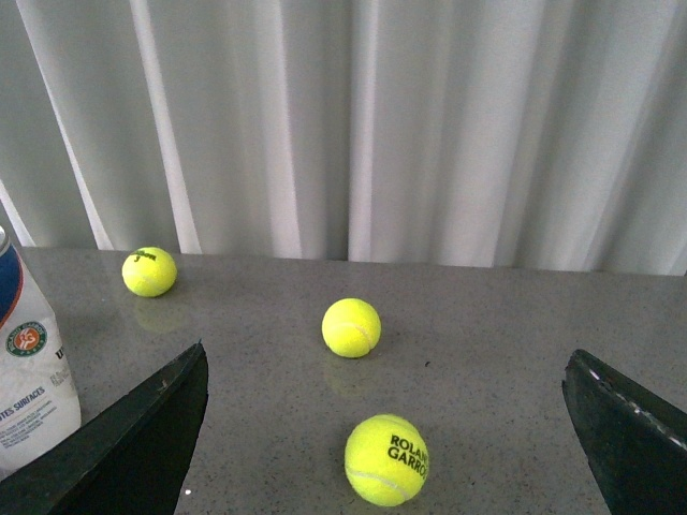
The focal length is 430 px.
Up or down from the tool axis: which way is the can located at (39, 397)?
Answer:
Down.
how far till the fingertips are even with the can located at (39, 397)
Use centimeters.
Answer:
16.1 cm.
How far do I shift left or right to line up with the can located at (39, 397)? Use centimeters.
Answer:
Left 25.1 cm.
